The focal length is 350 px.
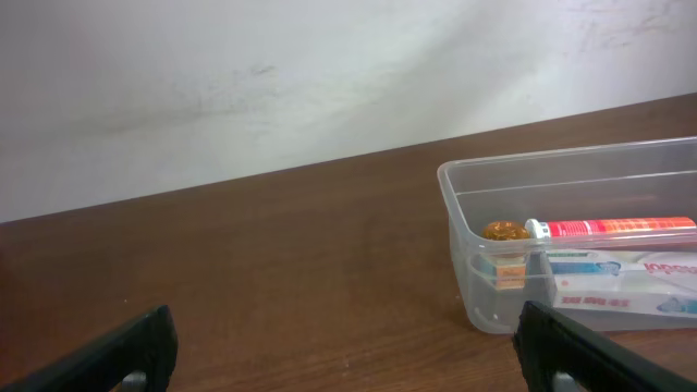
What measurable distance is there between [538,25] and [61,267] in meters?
0.788

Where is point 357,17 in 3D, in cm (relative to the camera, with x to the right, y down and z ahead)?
(1.2, -27.2, 53.5)

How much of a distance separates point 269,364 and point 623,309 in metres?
0.277

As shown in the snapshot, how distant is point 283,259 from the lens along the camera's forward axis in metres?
0.405

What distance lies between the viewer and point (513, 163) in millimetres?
329

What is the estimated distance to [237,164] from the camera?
61.8 centimetres

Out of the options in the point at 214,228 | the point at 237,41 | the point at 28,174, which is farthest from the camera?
the point at 28,174

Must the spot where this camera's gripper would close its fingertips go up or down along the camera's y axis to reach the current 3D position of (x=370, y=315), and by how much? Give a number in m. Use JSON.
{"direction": "down", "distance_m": 0.072}

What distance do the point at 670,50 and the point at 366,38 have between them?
54.4cm

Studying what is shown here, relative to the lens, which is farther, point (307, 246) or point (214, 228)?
point (214, 228)

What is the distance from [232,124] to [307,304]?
366mm

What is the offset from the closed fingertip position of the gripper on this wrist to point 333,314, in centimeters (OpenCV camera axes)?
(-1.4, 7.4, 22.9)

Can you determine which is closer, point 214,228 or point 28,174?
point 214,228

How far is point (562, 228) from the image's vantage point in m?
0.336

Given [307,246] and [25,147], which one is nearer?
[307,246]

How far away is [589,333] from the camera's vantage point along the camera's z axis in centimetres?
7.3

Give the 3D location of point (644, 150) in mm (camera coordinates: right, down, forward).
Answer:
(261, -41, 310)

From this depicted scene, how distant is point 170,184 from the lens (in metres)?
0.619

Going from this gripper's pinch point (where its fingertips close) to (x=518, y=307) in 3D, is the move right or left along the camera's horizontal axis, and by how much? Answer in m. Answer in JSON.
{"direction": "right", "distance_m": 0.127}

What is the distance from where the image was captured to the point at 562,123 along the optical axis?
0.627 meters

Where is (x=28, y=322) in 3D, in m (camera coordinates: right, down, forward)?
(-0.343, 0.135, 0.374)

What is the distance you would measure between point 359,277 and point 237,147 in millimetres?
356

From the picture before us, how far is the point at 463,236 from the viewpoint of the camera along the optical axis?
250 millimetres

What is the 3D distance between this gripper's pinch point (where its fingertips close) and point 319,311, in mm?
245

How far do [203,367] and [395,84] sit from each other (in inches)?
19.09

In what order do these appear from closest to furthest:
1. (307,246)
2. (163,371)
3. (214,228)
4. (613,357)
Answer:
1. (613,357)
2. (163,371)
3. (307,246)
4. (214,228)

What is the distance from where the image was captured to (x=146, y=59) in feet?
1.716
